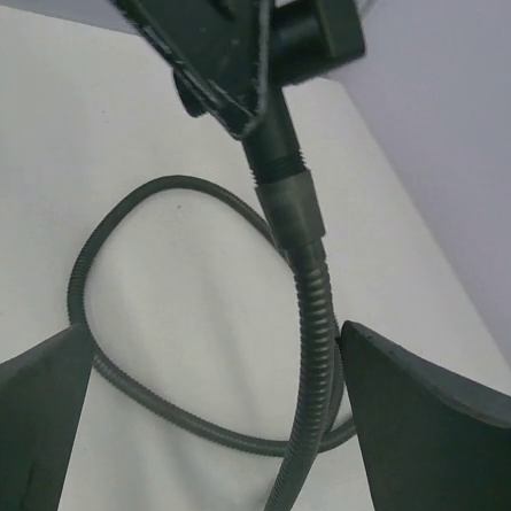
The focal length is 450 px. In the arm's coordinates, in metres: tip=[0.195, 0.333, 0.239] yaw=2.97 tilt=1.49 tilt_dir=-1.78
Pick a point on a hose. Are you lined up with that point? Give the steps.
Hose: pixel (319, 389)
Where the gripper would land if lowered straight down: (77, 466)
Error right in the image ~ 0.060 m
Error up in the image ~ -0.001 m
Image right, in the arm's axes = (cos(yaw), sin(yaw)) = (cos(2.97), sin(2.97)) = (-0.985, 0.171)
Image up, in the arm's axes = (-sin(yaw), cos(yaw)) = (-0.171, -0.985)
Move = error right * image right + error up * image up = 0.060 * (-0.985, 0.171) + (-0.001) * (-0.171, -0.985) = (-0.059, 0.011) m
Target = tip + move = (0.195, 0.333) + (-0.059, 0.011) = (0.136, 0.344) m
Length of the move = sqrt((-0.059)**2 + 0.011**2) = 0.060 m
Lined up (within 0.02 m)? 0.060 >= 0.02, so no
